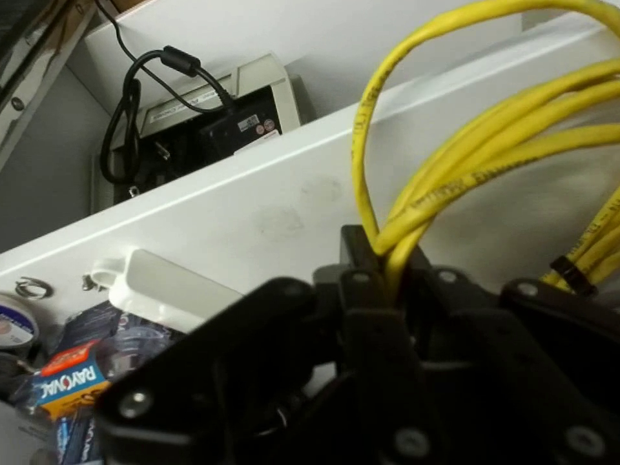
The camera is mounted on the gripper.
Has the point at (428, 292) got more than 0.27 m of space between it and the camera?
nope

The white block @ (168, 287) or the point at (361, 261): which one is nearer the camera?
point at (361, 261)

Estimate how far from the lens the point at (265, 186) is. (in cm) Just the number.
21.0

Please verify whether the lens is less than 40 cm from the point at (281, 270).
yep

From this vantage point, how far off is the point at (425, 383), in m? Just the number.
0.080

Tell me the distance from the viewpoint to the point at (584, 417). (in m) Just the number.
0.073

